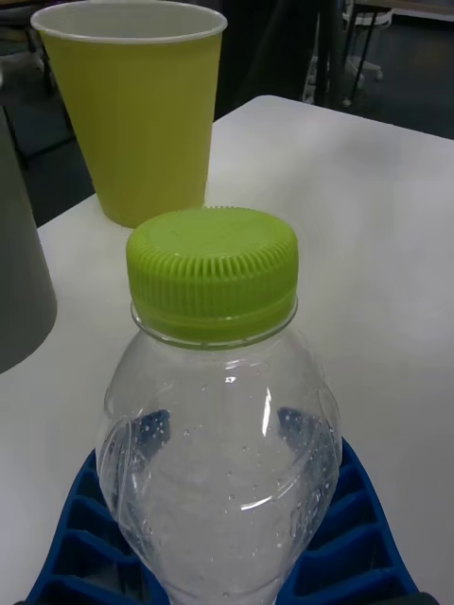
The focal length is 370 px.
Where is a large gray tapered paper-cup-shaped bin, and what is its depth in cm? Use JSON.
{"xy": [27, 299], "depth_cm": 34.1}
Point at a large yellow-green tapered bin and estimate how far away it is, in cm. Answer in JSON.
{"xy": [141, 101], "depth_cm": 38.3}
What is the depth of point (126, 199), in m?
0.49
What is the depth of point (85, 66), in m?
0.36
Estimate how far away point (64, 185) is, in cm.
193.5
